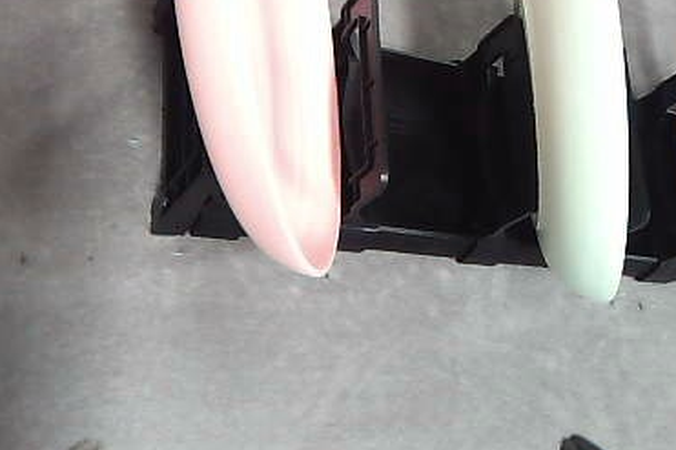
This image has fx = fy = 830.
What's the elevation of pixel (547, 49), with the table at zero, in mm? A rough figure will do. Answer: 135mm
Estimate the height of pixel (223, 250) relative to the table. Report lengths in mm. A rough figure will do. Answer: 0mm
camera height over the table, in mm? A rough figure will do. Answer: 366mm
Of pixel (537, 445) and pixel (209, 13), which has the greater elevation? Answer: pixel (209, 13)
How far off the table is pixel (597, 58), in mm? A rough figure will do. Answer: 154mm
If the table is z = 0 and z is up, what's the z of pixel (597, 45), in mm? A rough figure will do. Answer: 156mm
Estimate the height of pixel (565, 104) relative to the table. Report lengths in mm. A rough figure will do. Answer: 136mm
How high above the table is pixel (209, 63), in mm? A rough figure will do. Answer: 150mm
